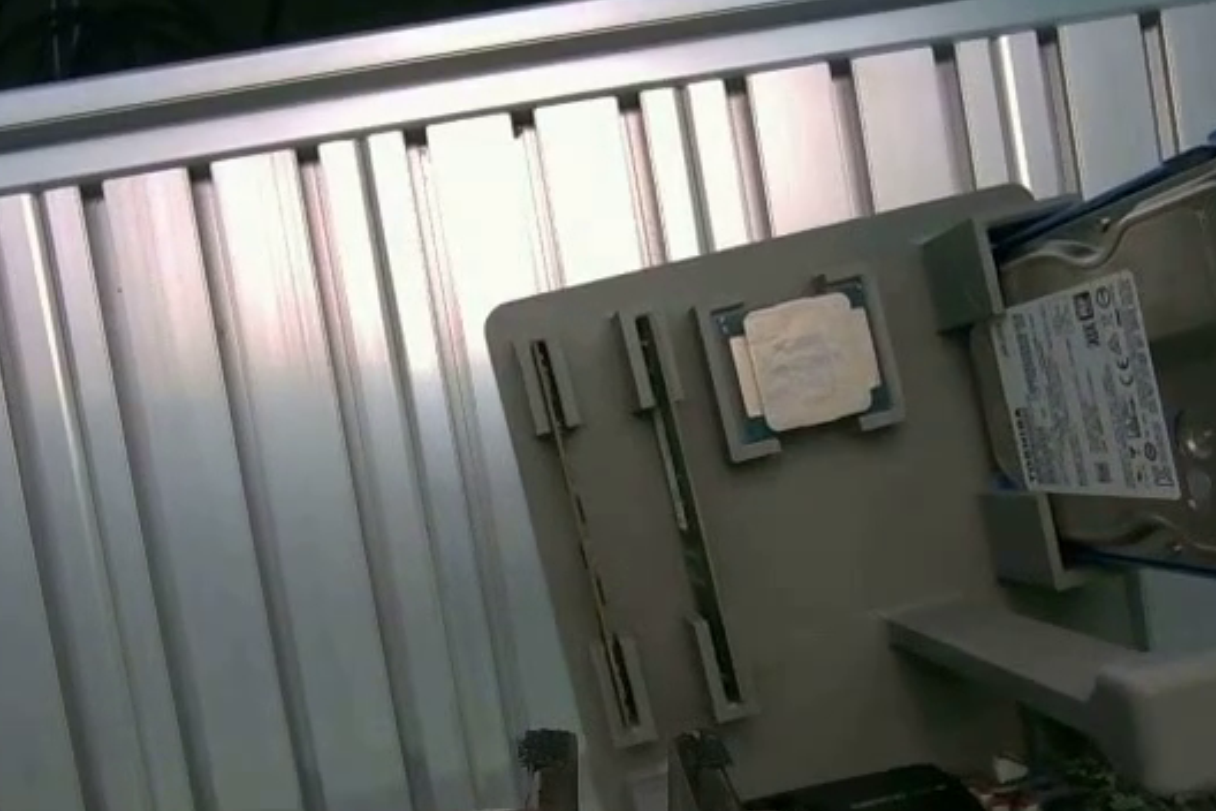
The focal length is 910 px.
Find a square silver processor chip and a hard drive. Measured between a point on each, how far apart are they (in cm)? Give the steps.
Square silver processor chip: at (809, 360), depth ≈ 31.6 cm
Hard drive: at (1122, 374), depth ≈ 24.6 cm
Gap across the image ≈ 6.8 cm
Depth gap = 31.6 - 24.6 = 7.0 cm
Straight-line distance = sqrt(gap across the image^2 + depth gap^2) = sqrt(6.8^2 + 7.0^2) = 9.8 cm
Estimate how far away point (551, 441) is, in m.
0.327
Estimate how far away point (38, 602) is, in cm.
33.2
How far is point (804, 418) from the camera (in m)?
0.316
